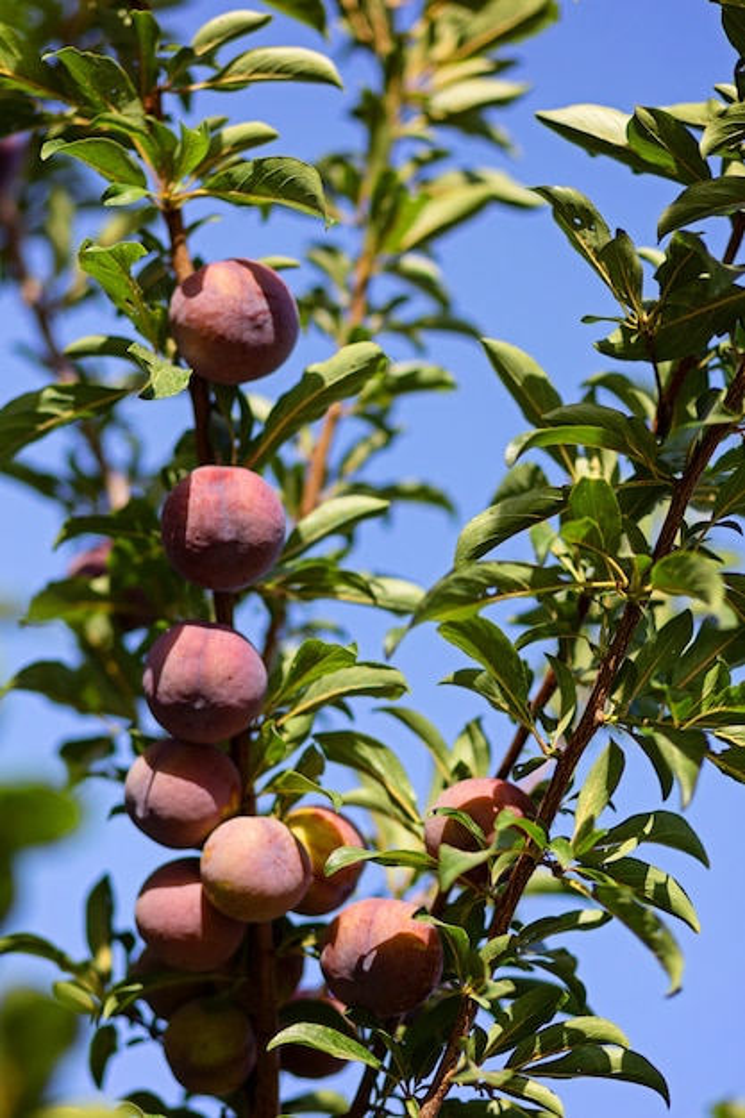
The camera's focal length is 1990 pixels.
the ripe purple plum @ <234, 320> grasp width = 0.05m
